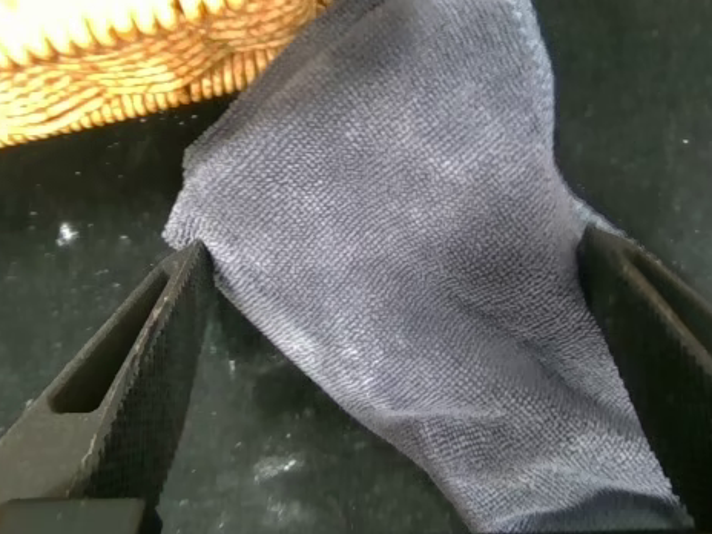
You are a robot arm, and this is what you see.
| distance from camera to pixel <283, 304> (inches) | 5 |
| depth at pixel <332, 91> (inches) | 4 |
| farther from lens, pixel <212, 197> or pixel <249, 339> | pixel <249, 339> |
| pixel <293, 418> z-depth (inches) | 6 |
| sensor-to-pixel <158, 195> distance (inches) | 5 |
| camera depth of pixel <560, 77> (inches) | 5 |
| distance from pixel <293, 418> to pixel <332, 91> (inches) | 4 |
